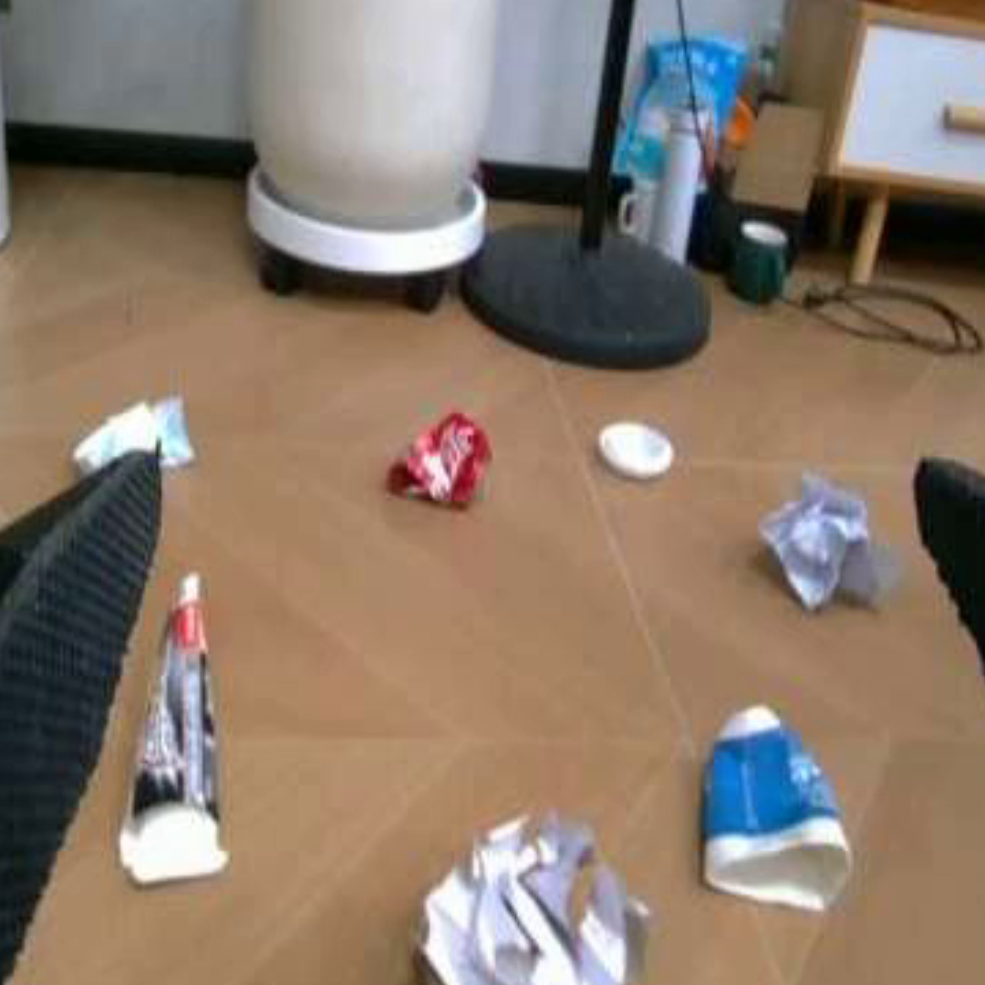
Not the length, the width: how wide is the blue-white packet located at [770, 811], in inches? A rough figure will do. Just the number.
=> 4
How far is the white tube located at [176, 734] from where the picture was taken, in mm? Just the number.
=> 682
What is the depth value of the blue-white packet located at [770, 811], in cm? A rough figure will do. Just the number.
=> 69
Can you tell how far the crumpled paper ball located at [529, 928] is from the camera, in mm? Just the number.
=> 546
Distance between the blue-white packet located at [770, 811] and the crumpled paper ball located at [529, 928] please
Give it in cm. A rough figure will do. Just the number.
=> 25
